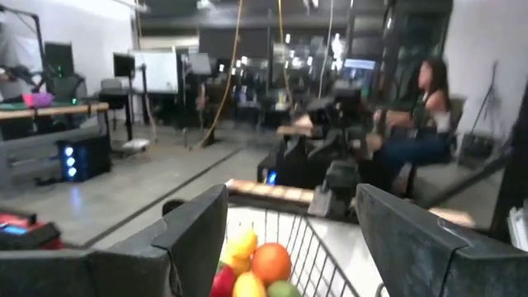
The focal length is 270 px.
Prompt: What's the grasp width for the round yellow fruit at <242, 244>? I need it in inches. Number only.
Response: 2

